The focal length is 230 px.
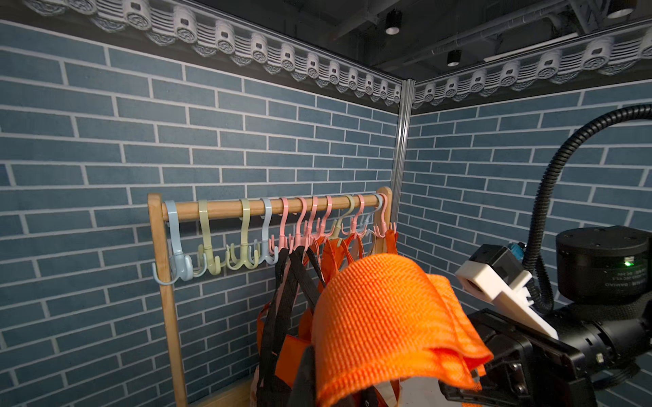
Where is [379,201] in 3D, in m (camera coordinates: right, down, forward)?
(0.160, -0.038, 0.602)

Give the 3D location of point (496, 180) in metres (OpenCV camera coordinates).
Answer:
(0.540, -0.107, 0.693)

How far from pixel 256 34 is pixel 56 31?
0.35 m

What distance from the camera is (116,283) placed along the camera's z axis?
0.51 m

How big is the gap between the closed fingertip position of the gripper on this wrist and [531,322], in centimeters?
22.9

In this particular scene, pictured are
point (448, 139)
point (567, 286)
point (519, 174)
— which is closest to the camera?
point (567, 286)

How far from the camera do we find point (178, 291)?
0.59 meters

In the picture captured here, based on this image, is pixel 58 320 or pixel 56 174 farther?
pixel 58 320

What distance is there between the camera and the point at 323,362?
0.08 metres

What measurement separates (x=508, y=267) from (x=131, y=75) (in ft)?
2.17

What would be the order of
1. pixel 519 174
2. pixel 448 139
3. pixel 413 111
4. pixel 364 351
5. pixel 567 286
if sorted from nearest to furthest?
pixel 364 351
pixel 567 286
pixel 519 174
pixel 448 139
pixel 413 111

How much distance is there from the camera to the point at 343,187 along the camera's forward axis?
0.82 metres

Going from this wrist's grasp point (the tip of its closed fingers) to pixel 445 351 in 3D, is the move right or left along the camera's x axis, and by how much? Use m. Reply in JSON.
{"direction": "right", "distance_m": 0.044}

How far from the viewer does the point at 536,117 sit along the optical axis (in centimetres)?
60.5

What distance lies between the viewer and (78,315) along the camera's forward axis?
1.589 ft

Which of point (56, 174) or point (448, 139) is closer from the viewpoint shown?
point (56, 174)

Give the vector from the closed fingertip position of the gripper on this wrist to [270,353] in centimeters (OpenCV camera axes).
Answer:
(-10.0, 21.3, 37.9)

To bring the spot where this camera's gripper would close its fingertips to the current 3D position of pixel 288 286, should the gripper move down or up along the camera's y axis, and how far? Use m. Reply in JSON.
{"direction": "down", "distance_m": 0.087}

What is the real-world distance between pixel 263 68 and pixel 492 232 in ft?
2.64

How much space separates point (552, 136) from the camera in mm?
585

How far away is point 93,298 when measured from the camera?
19.39 inches

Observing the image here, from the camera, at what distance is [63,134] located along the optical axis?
413 mm

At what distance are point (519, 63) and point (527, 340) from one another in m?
0.73

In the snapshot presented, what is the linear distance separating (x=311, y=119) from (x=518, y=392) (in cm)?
67.0

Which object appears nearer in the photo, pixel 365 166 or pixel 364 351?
pixel 364 351

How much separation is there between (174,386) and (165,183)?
0.55 metres

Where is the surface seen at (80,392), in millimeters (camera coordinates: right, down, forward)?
(-541, 369, 514)
